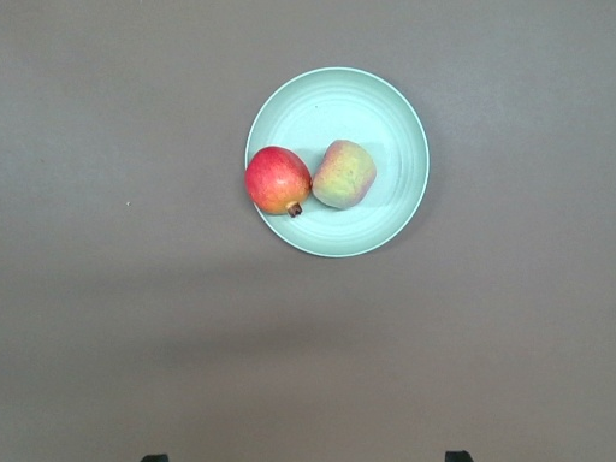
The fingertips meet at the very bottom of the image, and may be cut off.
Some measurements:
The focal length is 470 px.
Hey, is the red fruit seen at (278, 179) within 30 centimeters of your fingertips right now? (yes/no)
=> no
